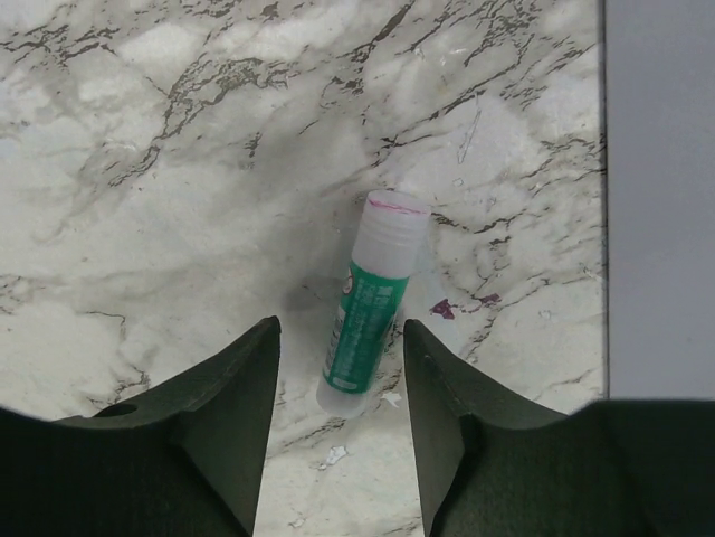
The approach-axis offset between the TCP and the glue stick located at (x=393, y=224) is 14 millimetres.
The glue stick lies to the gripper's right.
